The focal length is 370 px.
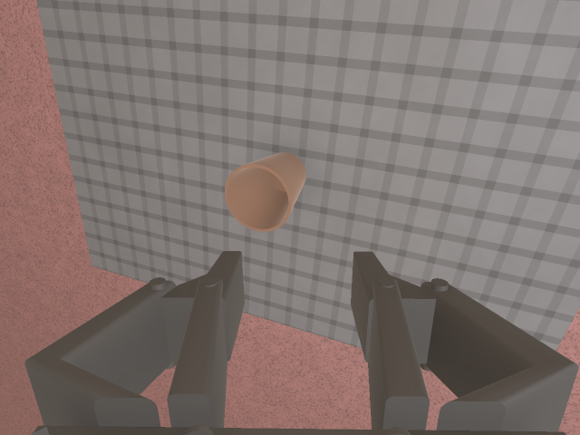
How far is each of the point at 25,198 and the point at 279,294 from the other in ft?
5.858

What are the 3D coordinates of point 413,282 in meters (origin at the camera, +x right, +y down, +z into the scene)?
(0.148, 0.077, 0.438)

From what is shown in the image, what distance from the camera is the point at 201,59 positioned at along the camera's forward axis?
411mm

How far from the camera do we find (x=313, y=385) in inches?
64.47

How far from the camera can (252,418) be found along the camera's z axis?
6.192 feet

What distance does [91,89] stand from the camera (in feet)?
1.569

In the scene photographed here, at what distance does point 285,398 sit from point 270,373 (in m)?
0.152

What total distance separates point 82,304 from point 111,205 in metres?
1.731

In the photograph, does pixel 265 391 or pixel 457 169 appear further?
pixel 265 391

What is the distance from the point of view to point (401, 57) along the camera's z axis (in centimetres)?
34.5

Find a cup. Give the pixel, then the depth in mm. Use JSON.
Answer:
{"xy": [265, 191], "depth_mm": 428}

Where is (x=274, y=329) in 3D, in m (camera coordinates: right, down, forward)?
(-0.068, 0.481, 1.575)

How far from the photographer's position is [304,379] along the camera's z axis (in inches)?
64.50

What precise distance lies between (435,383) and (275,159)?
4.495 ft

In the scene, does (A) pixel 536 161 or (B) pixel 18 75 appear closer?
(A) pixel 536 161

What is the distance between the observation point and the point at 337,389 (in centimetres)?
159.6

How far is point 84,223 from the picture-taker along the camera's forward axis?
1.935ft

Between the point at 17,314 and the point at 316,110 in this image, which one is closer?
the point at 316,110
